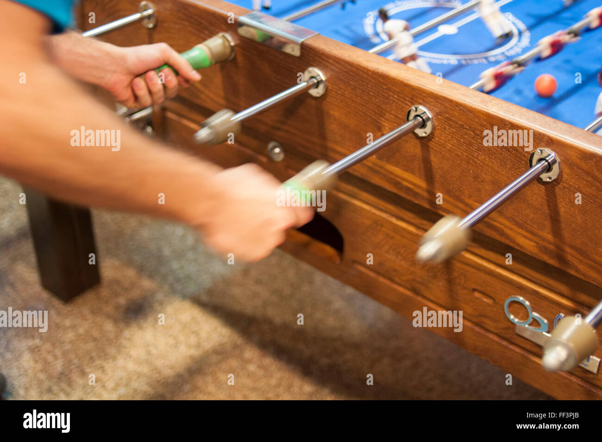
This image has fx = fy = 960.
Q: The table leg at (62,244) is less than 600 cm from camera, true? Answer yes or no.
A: Yes.
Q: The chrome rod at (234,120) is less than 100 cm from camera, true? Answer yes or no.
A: No.
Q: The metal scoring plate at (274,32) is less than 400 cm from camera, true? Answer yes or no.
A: Yes.
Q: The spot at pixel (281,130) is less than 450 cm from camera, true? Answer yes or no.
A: Yes.
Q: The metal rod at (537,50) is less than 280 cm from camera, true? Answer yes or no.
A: Yes.
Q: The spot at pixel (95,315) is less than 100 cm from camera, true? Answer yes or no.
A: No.
